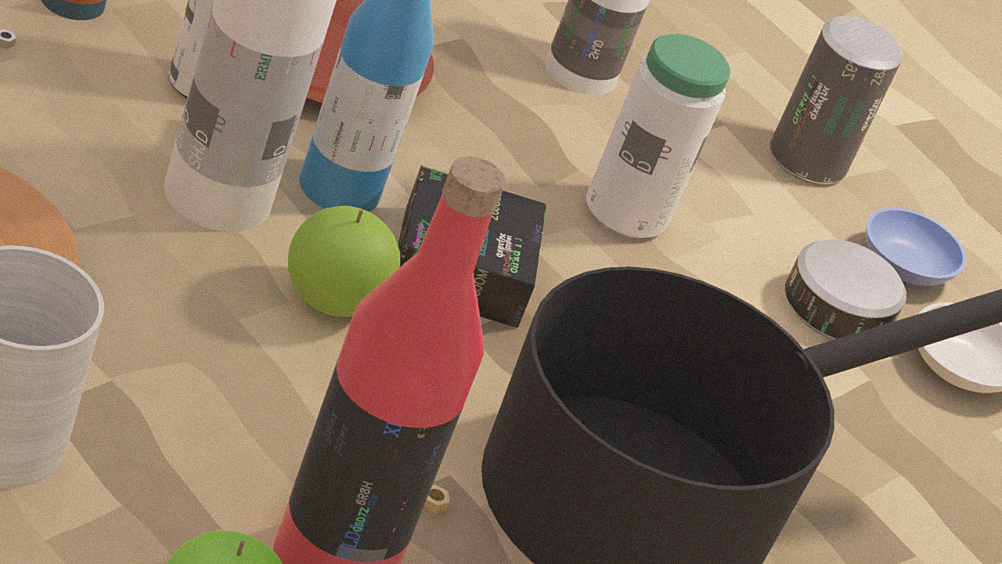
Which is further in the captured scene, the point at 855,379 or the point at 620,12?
the point at 620,12

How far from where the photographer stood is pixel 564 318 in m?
1.621

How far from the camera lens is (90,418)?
153.9 centimetres

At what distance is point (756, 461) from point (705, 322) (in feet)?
0.324

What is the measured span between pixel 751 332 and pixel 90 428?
431 mm

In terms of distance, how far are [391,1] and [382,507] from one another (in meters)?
0.400

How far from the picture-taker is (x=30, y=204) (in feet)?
5.431

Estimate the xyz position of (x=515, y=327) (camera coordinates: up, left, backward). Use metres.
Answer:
(-0.031, -0.010, -1.730)

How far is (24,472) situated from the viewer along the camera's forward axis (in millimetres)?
1471

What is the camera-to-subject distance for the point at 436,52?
1963 mm

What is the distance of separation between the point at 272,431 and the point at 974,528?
0.492 m

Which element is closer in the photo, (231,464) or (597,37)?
(231,464)

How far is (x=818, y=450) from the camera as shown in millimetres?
1566

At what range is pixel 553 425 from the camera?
150.9 cm

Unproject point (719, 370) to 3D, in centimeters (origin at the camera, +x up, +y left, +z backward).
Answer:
(-5.8, -14.5, -166.5)

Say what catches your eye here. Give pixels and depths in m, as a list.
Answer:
- can (835, 99): 1.928 m

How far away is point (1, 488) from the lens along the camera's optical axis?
1.472m

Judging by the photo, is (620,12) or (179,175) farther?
(620,12)
